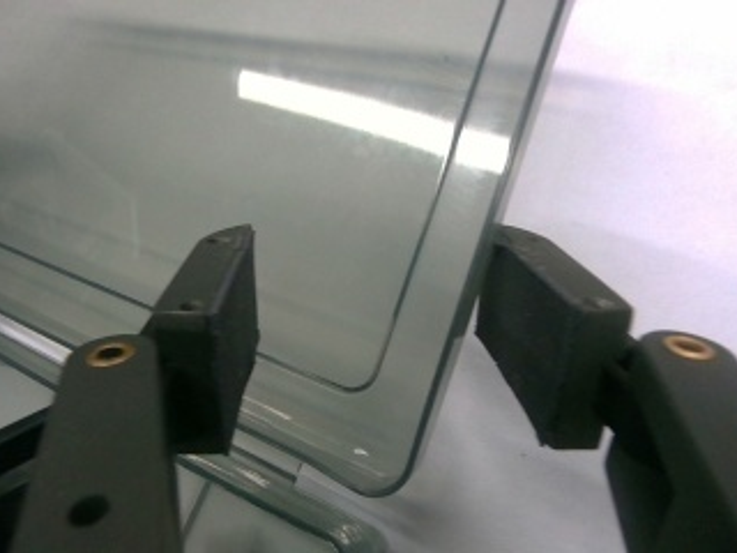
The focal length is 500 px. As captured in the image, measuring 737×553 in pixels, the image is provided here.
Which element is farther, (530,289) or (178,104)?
(178,104)

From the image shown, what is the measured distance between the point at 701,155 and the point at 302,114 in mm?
113

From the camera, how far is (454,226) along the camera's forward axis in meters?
0.137

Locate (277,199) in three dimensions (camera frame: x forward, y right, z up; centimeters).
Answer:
(15.4, -2.8, 2.4)

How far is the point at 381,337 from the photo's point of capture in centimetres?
12.9

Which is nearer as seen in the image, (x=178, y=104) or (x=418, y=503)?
(x=418, y=503)

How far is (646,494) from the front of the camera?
0.218 feet

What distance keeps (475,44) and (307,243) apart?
8.3 cm

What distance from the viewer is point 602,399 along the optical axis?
0.076 m

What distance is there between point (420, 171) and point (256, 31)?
0.307 feet

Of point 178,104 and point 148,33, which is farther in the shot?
point 148,33

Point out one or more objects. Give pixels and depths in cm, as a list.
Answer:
- lid (226,173): 16.3 cm

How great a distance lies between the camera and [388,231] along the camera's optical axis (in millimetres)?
141

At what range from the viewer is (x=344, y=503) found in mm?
116

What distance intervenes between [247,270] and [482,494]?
0.071 metres

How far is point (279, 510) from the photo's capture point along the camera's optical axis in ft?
0.386

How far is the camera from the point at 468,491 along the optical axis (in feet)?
0.371

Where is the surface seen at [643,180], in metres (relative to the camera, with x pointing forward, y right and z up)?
(0.132, 0.070, 0.024)
